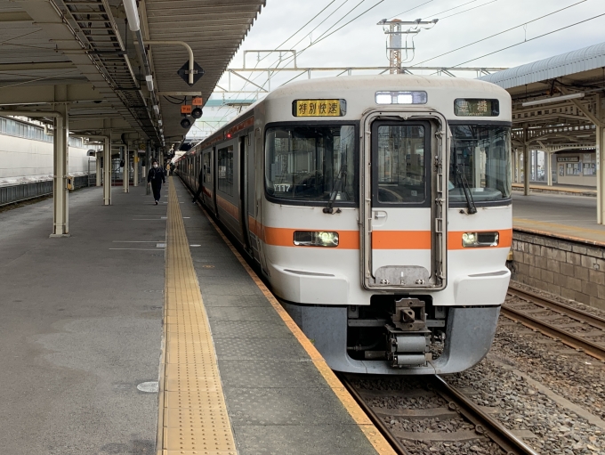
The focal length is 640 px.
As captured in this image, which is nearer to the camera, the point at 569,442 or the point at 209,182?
the point at 569,442

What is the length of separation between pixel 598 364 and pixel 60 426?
21.7 feet

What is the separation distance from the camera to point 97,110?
18750 mm

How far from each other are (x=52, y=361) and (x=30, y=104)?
442 inches

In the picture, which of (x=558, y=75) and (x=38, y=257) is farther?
(x=558, y=75)

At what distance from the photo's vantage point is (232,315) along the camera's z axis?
6.18 metres

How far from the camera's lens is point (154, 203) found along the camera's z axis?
23062 mm

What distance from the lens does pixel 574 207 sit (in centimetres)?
2195

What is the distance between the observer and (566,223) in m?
16.0

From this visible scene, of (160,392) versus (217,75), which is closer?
(160,392)

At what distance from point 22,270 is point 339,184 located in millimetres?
5356

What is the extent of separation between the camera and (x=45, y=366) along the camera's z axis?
471cm

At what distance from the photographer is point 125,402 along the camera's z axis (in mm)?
3963

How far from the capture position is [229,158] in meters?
10.6

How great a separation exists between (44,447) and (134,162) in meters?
37.5

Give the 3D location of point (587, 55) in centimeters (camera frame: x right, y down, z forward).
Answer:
(568, -342, 1273)

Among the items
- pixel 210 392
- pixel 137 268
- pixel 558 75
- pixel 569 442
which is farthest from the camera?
pixel 558 75

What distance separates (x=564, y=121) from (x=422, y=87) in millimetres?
21165

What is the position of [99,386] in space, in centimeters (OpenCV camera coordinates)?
(-136, 106, 427)

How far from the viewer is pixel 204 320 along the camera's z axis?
596 cm

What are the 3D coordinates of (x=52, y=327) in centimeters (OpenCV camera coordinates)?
(-230, 92, 588)

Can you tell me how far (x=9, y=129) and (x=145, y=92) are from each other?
10865 millimetres

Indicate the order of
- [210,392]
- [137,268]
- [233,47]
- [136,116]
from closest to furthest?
[210,392]
[137,268]
[233,47]
[136,116]
